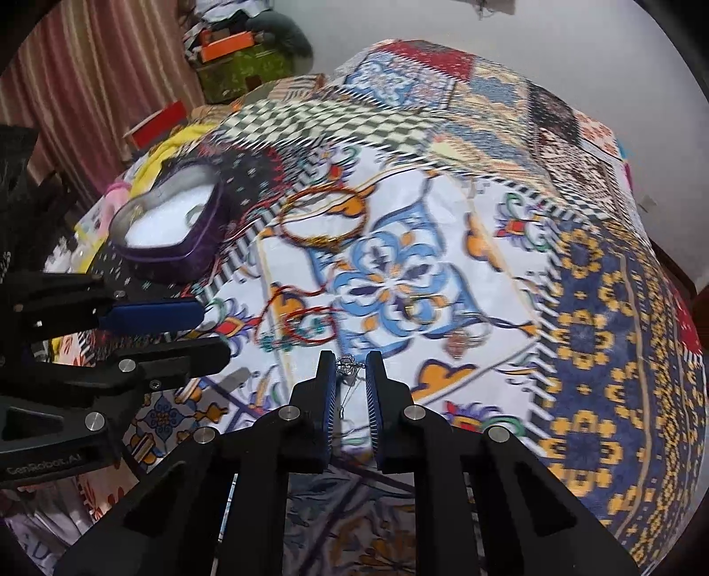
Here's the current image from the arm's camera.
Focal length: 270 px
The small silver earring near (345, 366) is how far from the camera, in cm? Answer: The depth of the small silver earring near (345, 366) is 13.7 cm.
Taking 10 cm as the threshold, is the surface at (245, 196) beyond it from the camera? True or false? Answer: true
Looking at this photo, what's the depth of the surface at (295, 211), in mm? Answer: The surface at (295, 211) has a depth from the camera of 195 mm.
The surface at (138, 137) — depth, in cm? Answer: Seen from the camera, the surface at (138, 137) lies at a depth of 74.0 cm.
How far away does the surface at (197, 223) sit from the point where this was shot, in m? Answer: The surface at (197, 223) lies at roughly 0.154 m from the camera.
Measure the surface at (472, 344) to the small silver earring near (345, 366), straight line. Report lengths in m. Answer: Going straight from the surface at (472, 344) to the small silver earring near (345, 366) covers 0.070 m.
